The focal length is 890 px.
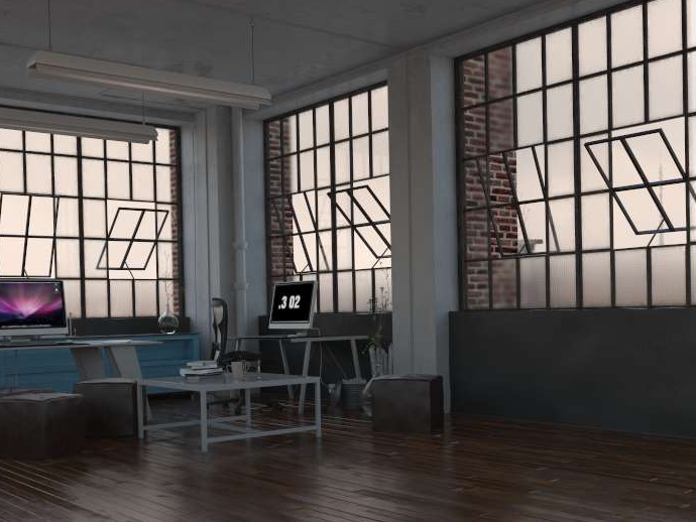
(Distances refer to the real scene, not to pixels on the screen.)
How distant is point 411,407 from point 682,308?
6.72 feet

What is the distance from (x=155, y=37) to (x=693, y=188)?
4.45 m

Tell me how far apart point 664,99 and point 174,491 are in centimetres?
444

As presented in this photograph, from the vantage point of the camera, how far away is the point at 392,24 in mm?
7482

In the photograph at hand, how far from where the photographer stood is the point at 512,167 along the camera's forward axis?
24.6 feet

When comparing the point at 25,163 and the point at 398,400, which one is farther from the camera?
the point at 25,163

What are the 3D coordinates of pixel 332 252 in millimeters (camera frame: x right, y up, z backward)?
(-166, 87, -9467)

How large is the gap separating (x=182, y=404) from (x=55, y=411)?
332 cm

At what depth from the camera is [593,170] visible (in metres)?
7.02

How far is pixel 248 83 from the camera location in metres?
9.19

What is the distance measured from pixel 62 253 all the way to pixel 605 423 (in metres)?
6.07

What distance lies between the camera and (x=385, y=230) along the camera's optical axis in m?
8.99

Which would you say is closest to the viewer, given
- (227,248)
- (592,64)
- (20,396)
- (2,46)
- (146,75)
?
(20,396)

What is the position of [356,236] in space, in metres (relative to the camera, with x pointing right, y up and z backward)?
(0.38, 1.11, -40.89)

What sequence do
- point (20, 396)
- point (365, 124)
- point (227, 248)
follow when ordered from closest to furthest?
point (20, 396), point (365, 124), point (227, 248)

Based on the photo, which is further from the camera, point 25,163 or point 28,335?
point 25,163

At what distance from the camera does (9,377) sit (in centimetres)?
857

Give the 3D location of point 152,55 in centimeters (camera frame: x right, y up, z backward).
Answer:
(-176, 184, -816)

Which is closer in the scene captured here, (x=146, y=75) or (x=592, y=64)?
(x=146, y=75)

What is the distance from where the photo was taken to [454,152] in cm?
812

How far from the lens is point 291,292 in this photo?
8.95 meters

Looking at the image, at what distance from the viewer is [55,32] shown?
24.4ft

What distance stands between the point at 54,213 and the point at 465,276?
4558 mm
